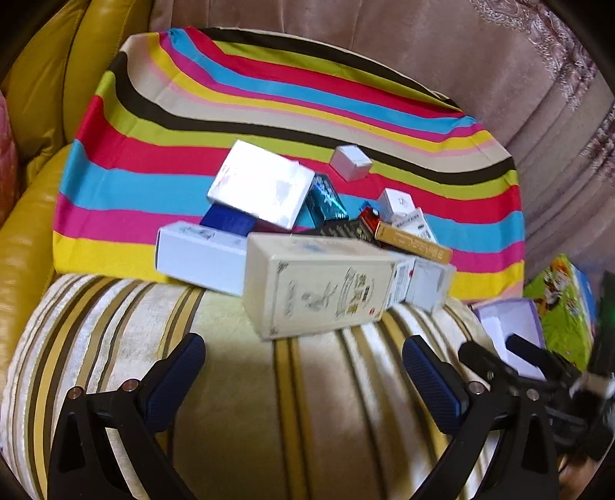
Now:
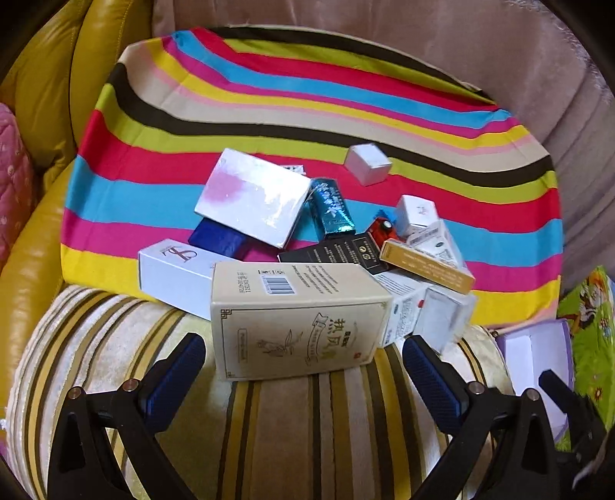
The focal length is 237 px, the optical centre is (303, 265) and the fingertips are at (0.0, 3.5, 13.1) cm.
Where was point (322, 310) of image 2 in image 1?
[352, 265]
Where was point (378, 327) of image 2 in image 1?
[387, 286]
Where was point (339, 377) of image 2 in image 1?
[359, 332]
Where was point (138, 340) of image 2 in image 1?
[166, 313]
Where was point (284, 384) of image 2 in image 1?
[316, 339]
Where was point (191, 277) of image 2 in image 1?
[216, 252]
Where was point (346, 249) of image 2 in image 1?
[347, 230]
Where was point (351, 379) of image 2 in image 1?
[368, 333]
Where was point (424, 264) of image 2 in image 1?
[412, 240]
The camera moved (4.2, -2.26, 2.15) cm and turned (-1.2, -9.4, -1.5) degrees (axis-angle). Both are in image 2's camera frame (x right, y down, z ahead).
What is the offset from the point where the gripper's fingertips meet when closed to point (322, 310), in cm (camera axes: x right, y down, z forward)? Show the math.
In image 1: (352, 265)
Lens distortion: small
Corrected for the turn = (352, 265) rotated by (1.2, 9.4, 1.5) degrees = (394, 262)
Shift in x = 394 − 322 = 72 px
Pixels from centre = 394 − 303 = 91 px
Depth = (focal length × move right − pixels from centre × move ahead) / shift = (237 × 4.2 − 91 × 2.15) / 72 = (995.4 − 195.65) / 72 = 799.75 / 72 = 11.1 cm
Right of the camera = (x − centre x) × depth / focal length = (322 − 303) × 11.1 / 237 = 0.9 cm
Down from the camera = (y − centre y) × depth / focal length = (310 − 265) × 11.1 / 237 = 2.1 cm
Offset = (right, down, depth) − fingertips = (0.9, 2.1, 11.1) − (0.0, 3.5, 13.1) = (0.9, -1.4, -2.0) cm
Would closing now pinch that exact spot? maybe
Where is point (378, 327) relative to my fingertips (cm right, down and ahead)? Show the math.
In image 1: (387, 286)
Lens distortion: small
Corrected for the turn = (387, 286) rotated by (1.2, 9.4, 1.5) degrees = (433, 285)
Shift in x = 433 − 378 = 55 px
Pixels from centre = 433 − 303 = 130 px
Depth = (focal length × move right − pixels from centre × move ahead) / shift = (237 × 4.2 − 130 × 2.15) / 55 = (995.4 − 279.5) / 55 = 715.9 / 55 = 13.0 cm
Right of the camera ≈ 4.4 cm
Down from the camera ≈ 3.6 cm
Offset = (right, down, depth) − fingertips = (4.4, 3.6, 13.0) − (0.0, 3.5, 13.1) = (4.4, 0.1, -0.1) cm
Would closing now pinch that exact spot? maybe
